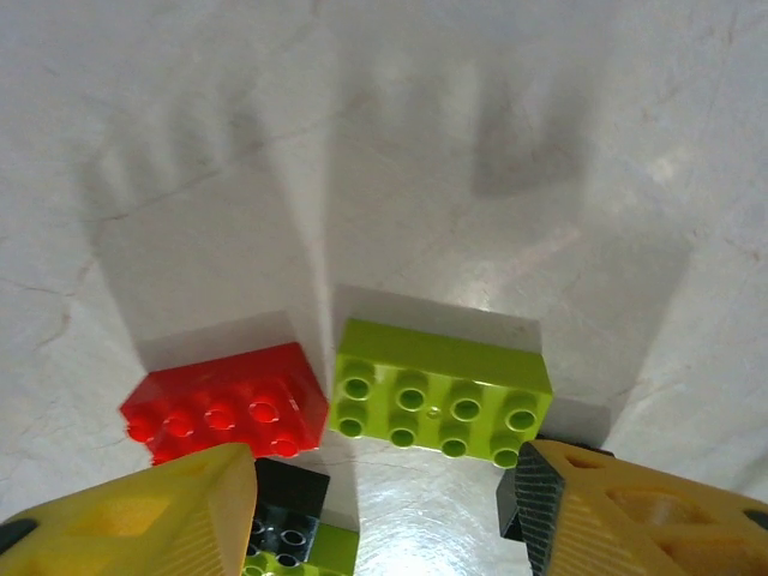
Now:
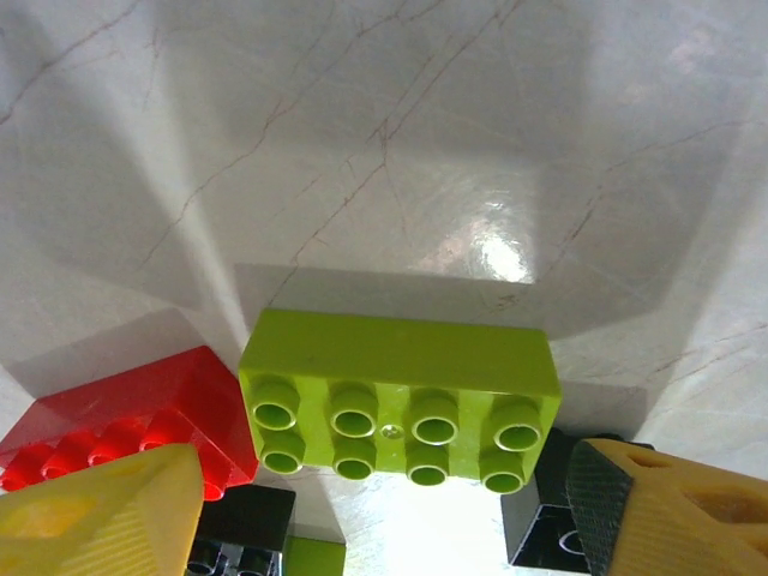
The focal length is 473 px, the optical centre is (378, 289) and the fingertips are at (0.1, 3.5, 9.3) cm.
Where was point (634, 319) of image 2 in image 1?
[603, 354]
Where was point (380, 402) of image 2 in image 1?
[430, 387]
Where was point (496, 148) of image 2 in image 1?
[524, 230]
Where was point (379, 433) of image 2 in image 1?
[424, 413]
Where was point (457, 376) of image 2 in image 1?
[484, 374]
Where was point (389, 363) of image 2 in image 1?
[437, 361]
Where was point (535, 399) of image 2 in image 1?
[535, 394]
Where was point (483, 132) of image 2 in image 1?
[517, 219]
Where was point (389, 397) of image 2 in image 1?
[437, 385]
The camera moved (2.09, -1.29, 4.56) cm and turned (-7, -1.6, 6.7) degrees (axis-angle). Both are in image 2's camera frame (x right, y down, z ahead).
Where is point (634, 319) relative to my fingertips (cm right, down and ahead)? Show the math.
In image 1: (603, 354)
Lens distortion: small
With the camera's turn undone = (603, 354) rotated by (7, 1.6, -6.7) degrees = (621, 269)
Shift in y = 269 − 319 = -50 px
Pixels from centre = 269 − 289 = -20 px
Depth = (focal length × move down − pixels from centre × move ahead) / shift = (473 × (-1.29) − (-20) × 4.56) / (-50) = (-610.17 − (-91.2)) / (-50) = -518.97 / (-50) = 10.4 cm
Right of the camera = (x − centre x) × depth / focal length = (634 − 378) × 10.4 / 473 = 5.6 cm
Down from the camera = (y − centre y) × depth / focal length = (319 − 289) × 10.4 / 473 = 0.7 cm
Offset = (right, down, depth) − fingertips = (5.6, 0.7, 10.4) − (0.1, 3.5, 9.3) = (5.5, -2.8, 1.1) cm
Is that point where the fingertips would close? no
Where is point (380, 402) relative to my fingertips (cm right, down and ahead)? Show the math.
In image 1: (430, 387)
Lens distortion: small
With the camera's turn undone = (430, 387) rotated by (7, 1.6, -6.7) degrees = (450, 321)
Shift in y = 321 − 402 = -81 px
Pixels from centre = 321 − 289 = 32 px
Depth = (focal length × move down − pixels from centre × move ahead) / shift = (473 × (-1.29) − 32 × 4.56) / (-81) = (-610.17 − 145.92) / (-81) = -756.09 / (-81) = 9.3 cm
Right of the camera = (x − centre x) × depth / focal length = (380 − 378) × 9.3 / 473 = 0.0 cm
Down from the camera = (y − centre y) × depth / focal length = (402 − 289) × 9.3 / 473 = 2.2 cm
Offset = (right, down, depth) − fingertips = (0.0, 2.2, 9.3) − (0.1, 3.5, 9.3) = (-0.1, -1.3, 0.0) cm
Is that point where the fingertips would close? maybe
